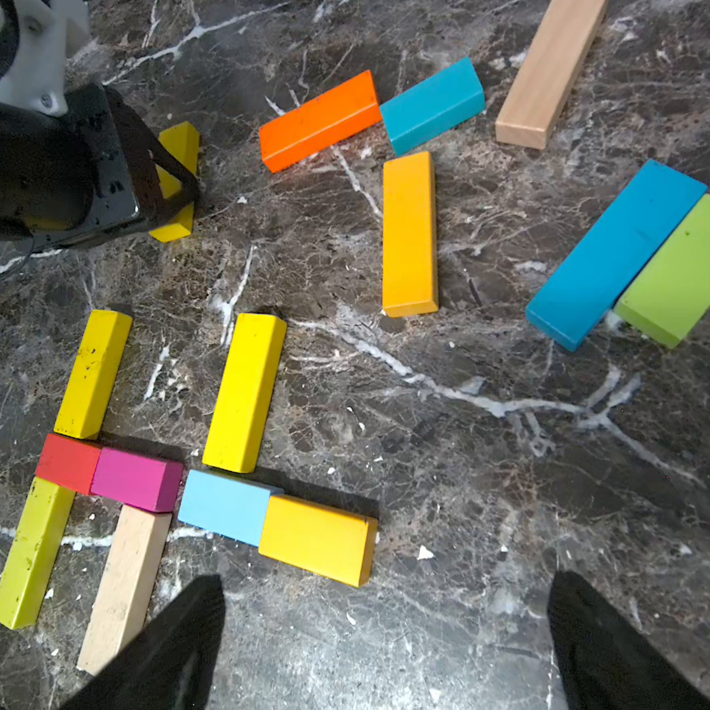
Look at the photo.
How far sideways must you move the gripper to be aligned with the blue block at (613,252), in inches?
4.3 inches to the right.
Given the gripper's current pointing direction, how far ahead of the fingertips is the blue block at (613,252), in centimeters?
Estimated 13.1 centimeters.
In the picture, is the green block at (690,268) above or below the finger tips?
In the picture, the green block at (690,268) is above the finger tips.
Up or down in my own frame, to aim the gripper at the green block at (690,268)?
Move the gripper up.
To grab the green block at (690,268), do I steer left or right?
Right, that's it.
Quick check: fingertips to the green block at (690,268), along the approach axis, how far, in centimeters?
About 11.6 centimeters.
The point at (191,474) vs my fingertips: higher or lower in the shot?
The point at (191,474) is higher in the shot.
